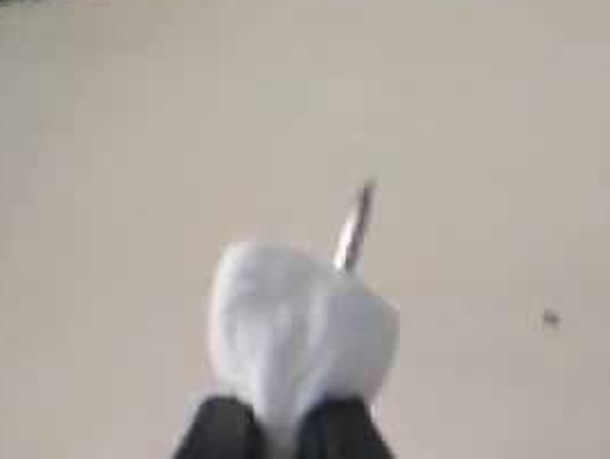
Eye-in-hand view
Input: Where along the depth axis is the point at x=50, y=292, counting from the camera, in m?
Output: around 0.584 meters
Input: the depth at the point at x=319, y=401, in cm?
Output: around 11.5 centimeters
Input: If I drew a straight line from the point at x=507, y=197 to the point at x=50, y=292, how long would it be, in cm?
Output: around 27.1 centimeters
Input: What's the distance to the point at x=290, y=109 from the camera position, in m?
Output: around 0.526 meters
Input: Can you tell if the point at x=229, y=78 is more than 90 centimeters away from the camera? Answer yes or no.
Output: no
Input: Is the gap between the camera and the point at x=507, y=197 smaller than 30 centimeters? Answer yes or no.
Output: no
